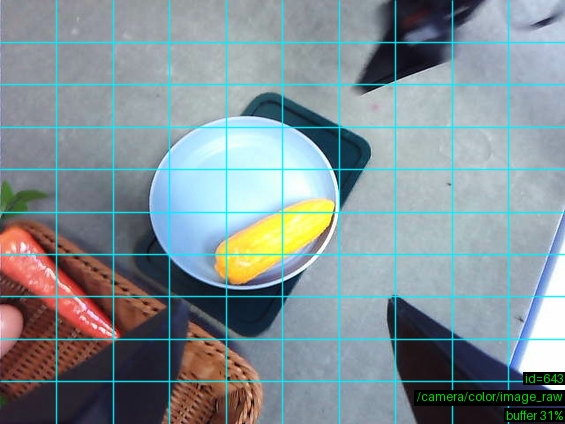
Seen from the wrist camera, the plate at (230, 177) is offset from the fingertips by 2.8in left.
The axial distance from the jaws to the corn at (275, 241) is 10.4in.
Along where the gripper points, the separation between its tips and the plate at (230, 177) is 13.9in.
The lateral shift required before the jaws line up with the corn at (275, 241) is 0.6in left.
